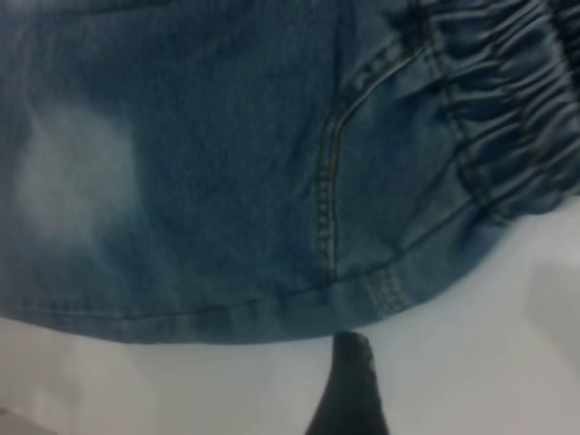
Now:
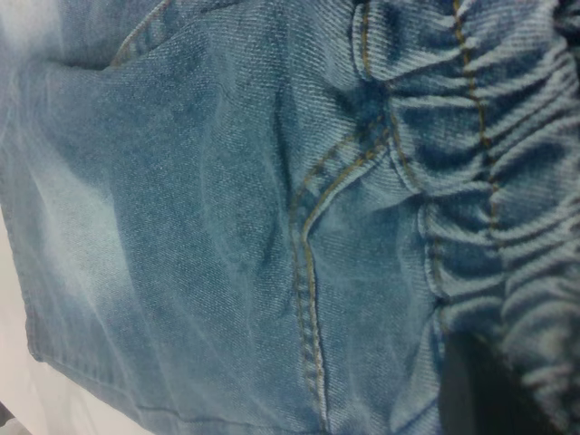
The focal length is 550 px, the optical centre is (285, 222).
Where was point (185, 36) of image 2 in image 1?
out of view
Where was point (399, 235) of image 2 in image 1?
[424, 104]
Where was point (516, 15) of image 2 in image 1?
out of view
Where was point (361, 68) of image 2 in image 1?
out of view
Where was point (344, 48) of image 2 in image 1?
out of view
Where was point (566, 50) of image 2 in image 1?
out of view
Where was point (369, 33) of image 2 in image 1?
out of view
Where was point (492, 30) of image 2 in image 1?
out of view
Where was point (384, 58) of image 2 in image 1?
out of view
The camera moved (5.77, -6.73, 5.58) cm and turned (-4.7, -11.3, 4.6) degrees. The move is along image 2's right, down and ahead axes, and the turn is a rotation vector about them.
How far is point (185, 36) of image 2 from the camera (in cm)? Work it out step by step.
Match in image 1: out of view, so can't triangulate
Estimated depth ≈ 17.1 cm
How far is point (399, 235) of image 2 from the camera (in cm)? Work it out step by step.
Match in image 1: (424, 104)
Lens distortion: small
With the camera's turn undone = (424, 104) rotated by (4.7, 11.3, -4.6) degrees = (539, 29)
Shift in y = 29 - 235 = -206 px
Pixels from centre = 29 - 222 = -193 px
Depth = (focal length · move down - pixels from centre · move ahead) / shift = (550 · (-6.73) - (-193) · 5.58) / (-206) = (-3701.5 - (-1076.94)) / (-206) = -2624.56 / (-206) = 12.7 cm
